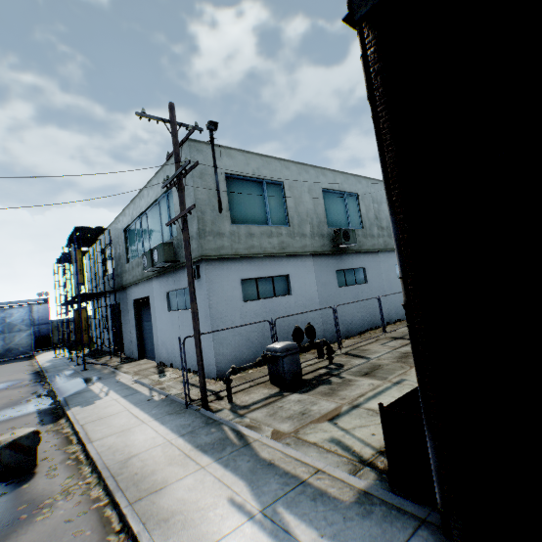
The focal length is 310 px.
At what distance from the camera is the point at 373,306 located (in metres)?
19.6

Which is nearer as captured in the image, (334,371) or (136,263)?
(334,371)

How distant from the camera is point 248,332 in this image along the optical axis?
45.1ft

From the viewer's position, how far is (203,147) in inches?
527

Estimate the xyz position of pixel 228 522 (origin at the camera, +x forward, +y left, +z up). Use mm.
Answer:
(4657, 613, -3645)

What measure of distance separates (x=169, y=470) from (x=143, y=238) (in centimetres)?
1490

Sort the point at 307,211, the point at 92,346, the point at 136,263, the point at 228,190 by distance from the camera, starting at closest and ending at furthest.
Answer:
the point at 228,190, the point at 307,211, the point at 136,263, the point at 92,346

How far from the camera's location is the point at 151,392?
12.3m

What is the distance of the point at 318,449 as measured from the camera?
6318mm

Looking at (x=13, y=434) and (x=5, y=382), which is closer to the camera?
(x=13, y=434)

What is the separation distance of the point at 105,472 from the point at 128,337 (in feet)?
56.0

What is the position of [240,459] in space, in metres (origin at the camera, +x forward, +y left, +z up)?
(6.38, 0.61, -3.76)

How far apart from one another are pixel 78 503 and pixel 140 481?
3.79ft

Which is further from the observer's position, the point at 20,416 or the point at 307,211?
the point at 307,211

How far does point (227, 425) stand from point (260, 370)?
529 centimetres

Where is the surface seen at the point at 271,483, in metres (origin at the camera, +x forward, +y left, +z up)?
(5.43, -0.01, -3.61)

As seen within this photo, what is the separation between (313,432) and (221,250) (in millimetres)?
8212

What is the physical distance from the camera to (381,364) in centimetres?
1170

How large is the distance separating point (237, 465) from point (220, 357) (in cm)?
672

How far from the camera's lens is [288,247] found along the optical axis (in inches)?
616

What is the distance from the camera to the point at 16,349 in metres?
35.7

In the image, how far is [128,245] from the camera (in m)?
21.3

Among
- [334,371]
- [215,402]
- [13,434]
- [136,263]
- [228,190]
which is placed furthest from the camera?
[136,263]
